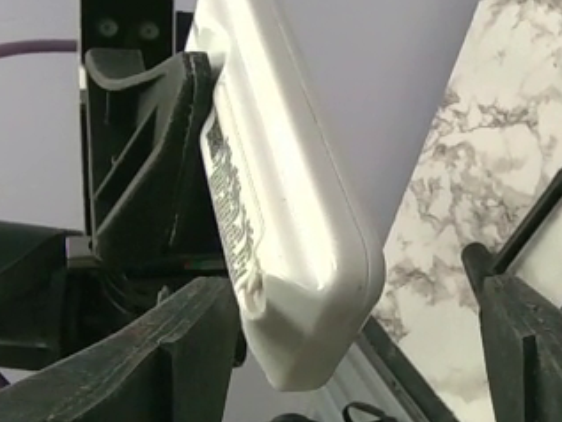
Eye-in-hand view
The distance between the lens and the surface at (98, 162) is 10.5 inches.
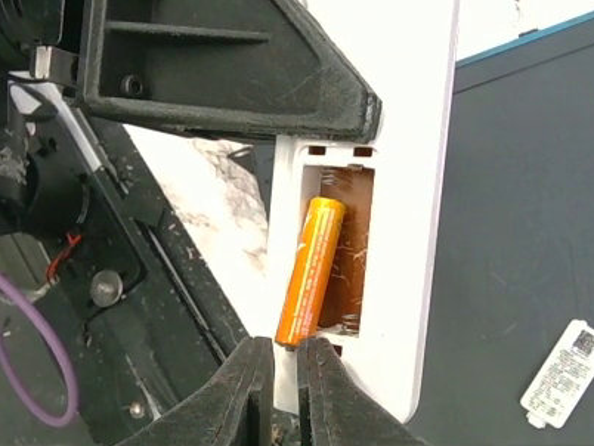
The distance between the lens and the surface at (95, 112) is 7.0 inches.
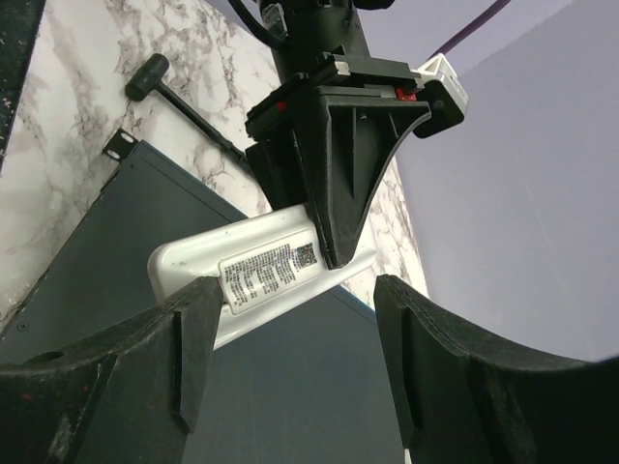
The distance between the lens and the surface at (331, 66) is 7.0 inches.
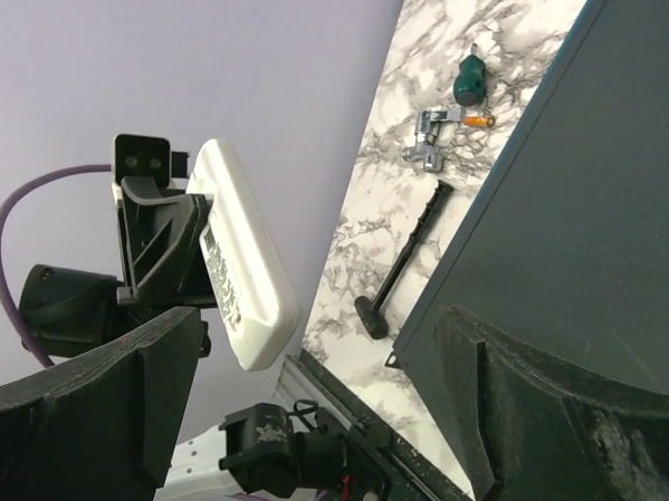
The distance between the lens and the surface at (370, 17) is 32.0 inches.
